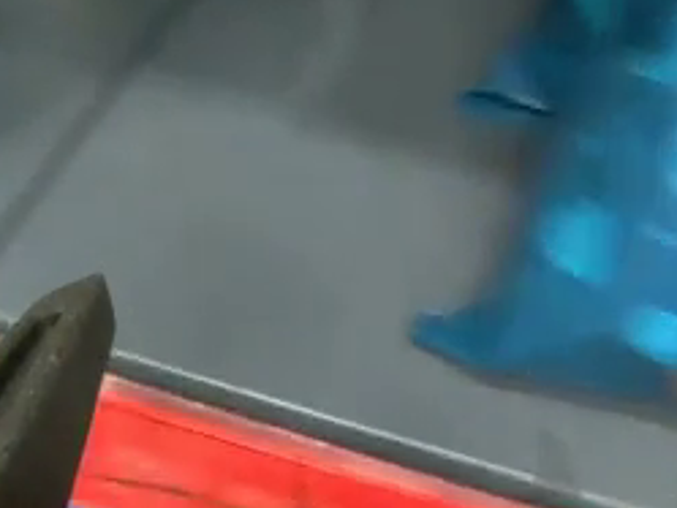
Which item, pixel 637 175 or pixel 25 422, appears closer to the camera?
pixel 25 422

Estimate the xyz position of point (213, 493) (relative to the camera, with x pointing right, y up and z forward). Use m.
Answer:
(-0.034, -0.066, 0.239)

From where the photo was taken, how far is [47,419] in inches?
3.84

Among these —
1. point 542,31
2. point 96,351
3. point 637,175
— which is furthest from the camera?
point 542,31

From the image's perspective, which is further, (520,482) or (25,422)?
(520,482)

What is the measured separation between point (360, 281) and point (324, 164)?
5.2 cm

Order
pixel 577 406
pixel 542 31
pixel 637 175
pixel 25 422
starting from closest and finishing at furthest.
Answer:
1. pixel 25 422
2. pixel 637 175
3. pixel 577 406
4. pixel 542 31

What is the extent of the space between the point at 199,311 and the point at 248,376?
0.027m

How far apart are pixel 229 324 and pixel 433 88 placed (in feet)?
0.421

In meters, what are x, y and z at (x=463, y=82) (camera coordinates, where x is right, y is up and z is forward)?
(0.047, 0.063, 0.332)

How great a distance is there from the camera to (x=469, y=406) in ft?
0.784

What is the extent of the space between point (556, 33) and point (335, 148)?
0.084 meters

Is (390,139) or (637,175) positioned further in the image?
(390,139)

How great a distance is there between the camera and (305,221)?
285mm

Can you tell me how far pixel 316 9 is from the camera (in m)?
0.359

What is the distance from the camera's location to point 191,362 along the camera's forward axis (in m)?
0.248

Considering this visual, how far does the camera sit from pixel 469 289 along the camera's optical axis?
267mm

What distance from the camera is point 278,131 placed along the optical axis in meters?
0.313

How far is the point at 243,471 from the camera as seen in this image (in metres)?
0.234

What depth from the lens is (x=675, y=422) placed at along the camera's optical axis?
0.235 metres

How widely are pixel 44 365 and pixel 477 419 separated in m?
0.156

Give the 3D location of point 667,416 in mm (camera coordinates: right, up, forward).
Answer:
(91, -45, 236)

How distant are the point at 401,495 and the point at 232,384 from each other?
55 mm
